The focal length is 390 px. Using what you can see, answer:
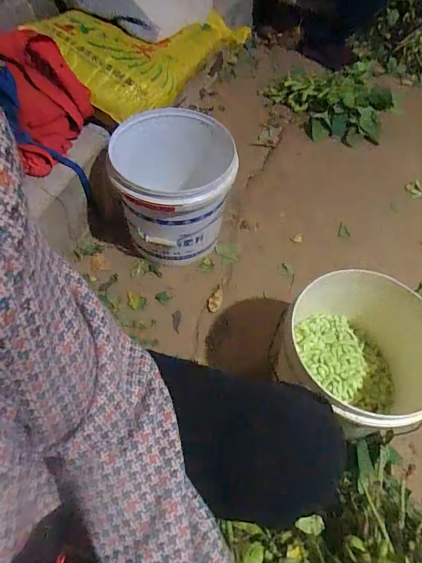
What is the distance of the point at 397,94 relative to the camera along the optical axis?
1352 mm

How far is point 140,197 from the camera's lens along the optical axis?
0.716m

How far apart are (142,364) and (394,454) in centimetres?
59.2

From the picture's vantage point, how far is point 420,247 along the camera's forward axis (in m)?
1.003

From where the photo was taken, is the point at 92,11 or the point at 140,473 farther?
the point at 92,11

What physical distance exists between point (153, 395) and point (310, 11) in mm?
1640

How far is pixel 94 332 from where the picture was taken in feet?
1.008

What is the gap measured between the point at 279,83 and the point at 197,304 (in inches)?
33.41

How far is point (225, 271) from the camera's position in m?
0.915

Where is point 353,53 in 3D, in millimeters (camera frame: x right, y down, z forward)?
(584, -934, 1587)

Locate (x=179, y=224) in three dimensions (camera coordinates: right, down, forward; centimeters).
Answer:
(-6.4, -11.4, 77.9)

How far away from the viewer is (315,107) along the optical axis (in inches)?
47.65

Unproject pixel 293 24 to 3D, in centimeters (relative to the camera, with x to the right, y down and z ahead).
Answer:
(33.3, -103.6, 156.2)

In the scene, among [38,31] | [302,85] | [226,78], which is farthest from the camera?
[226,78]

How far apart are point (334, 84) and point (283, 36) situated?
633 millimetres

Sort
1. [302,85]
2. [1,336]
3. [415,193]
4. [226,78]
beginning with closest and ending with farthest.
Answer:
[1,336]
[415,193]
[302,85]
[226,78]

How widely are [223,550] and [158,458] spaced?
3.76 inches

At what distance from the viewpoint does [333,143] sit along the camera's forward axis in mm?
1190

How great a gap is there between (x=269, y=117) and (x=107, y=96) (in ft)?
1.882

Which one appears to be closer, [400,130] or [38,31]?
[38,31]

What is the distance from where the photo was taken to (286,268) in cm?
92.0

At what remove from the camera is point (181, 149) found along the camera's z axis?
0.866m

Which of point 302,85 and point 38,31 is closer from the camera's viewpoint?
point 38,31
